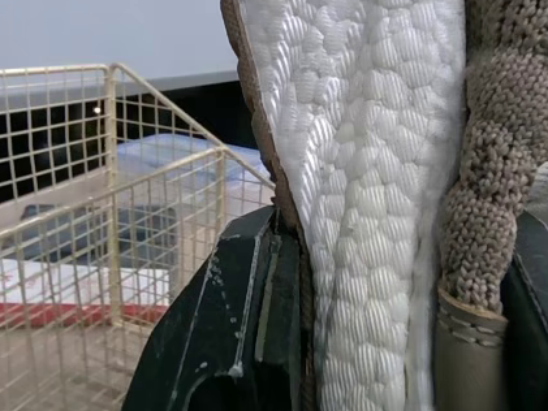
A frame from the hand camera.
Depth reading at pixel (400, 239)?
Approximately 2.6 in

Depth reading at pixel (260, 321)?
Approximately 2.4 in

Depth reading at pixel (398, 25)?
Approximately 2.8 in

Depth reading at pixel (536, 113)?
Approximately 2.4 in

